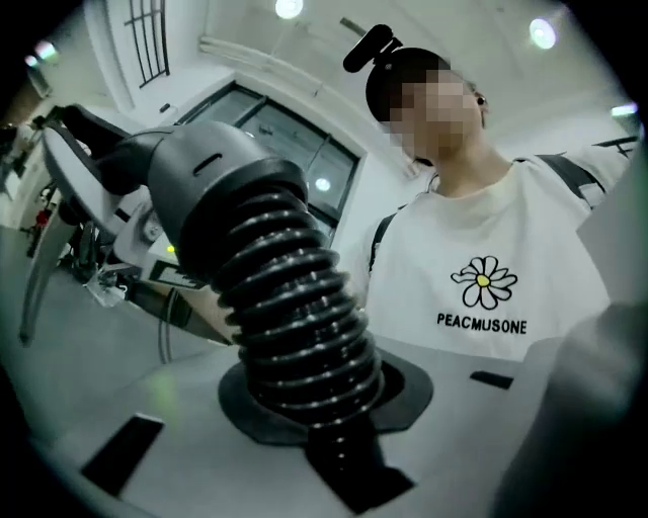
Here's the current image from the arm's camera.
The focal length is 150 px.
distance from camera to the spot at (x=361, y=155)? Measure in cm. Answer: 334.1 cm
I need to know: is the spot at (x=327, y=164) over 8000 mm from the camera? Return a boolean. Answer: false
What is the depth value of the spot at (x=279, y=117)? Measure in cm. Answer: 265.9 cm
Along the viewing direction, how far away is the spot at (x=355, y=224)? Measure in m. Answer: 2.768 m
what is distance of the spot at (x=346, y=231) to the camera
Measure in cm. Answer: 266.0 cm
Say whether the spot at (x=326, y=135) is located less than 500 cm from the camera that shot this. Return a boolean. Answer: true
